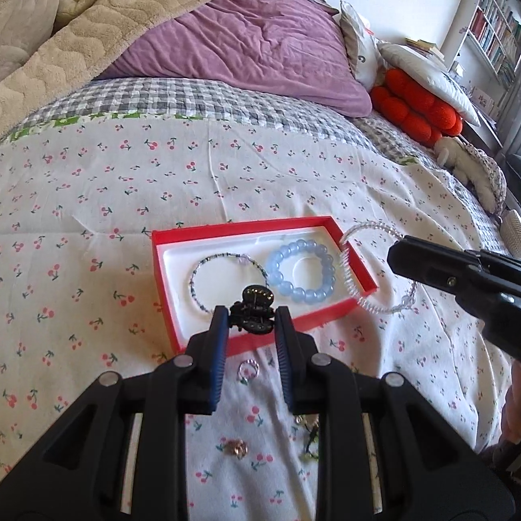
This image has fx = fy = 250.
Q1. Tell me how far it is between the red box at column 188, row 234 and the black hair clip at column 252, row 315. Answer in inches. Digits only.
A1. 3.9

Q2. The black hair clip — how wide is it in reality in inches? Digits only.
A2. 0.8

